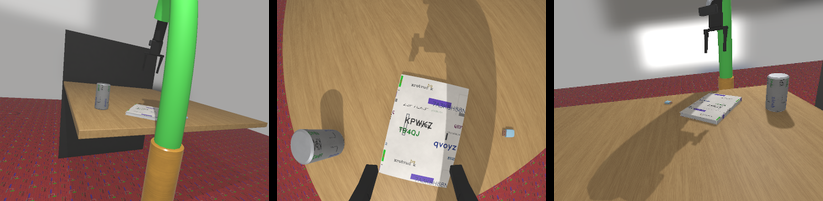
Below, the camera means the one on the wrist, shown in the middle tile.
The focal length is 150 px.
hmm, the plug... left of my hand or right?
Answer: Right.
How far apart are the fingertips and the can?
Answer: Approximately 0.203 m.
